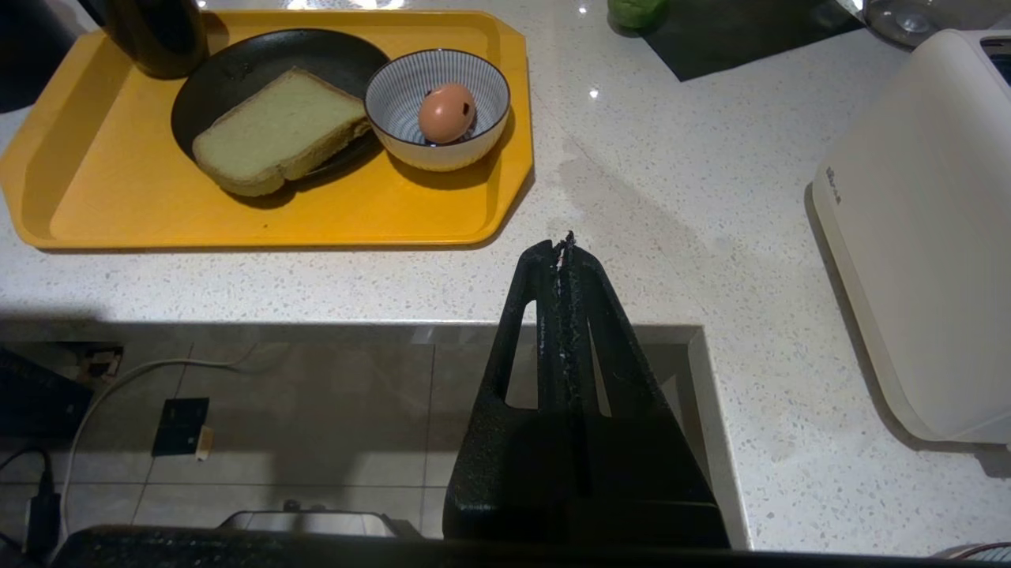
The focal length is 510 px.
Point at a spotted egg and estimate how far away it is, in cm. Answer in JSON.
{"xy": [446, 112], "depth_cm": 41.3}
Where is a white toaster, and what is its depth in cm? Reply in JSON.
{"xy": [925, 229], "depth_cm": 31.0}
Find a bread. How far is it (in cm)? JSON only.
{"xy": [276, 129], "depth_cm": 42.6}
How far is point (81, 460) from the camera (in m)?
1.143
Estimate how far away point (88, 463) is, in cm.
113.9
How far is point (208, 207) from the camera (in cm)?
41.5
